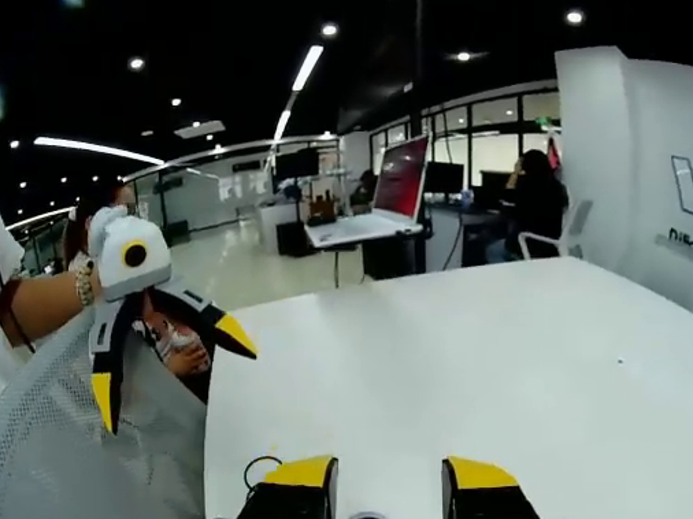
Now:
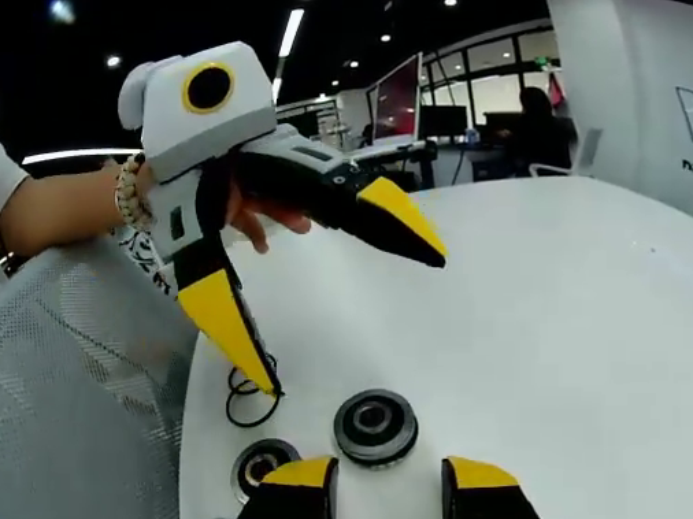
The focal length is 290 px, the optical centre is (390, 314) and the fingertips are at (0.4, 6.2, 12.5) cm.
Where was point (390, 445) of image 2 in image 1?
out of view
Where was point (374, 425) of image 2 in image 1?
out of view
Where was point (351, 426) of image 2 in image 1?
out of view
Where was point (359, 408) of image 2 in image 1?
out of view
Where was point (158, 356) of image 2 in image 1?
[171, 428]
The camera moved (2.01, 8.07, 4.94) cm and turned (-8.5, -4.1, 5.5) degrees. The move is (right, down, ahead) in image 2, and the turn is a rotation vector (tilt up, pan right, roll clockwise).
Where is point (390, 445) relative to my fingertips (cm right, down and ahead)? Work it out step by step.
Same point in image 1: out of view, so can't triangulate
Depth by eye ≈ 12.5 cm
Right of the camera ≈ 0.0 cm
Down from the camera ≈ 6.1 cm
Offset = (right, down, depth) - fingertips = (0.0, 6.1, 12.5) - (0.4, 6.2, 12.5) = (-0.4, -0.1, 0.0) cm
Between the fingers? yes
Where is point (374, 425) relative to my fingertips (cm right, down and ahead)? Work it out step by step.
Same point in image 1: out of view, so can't triangulate
Depth by eye ≈ 13.4 cm
Right of the camera ≈ -0.8 cm
Down from the camera ≈ 5.4 cm
Offset = (right, down, depth) - fingertips = (-0.8, 5.4, 13.4) - (0.4, 6.2, 12.5) = (-1.2, -0.8, 0.9) cm
Between the fingers? maybe
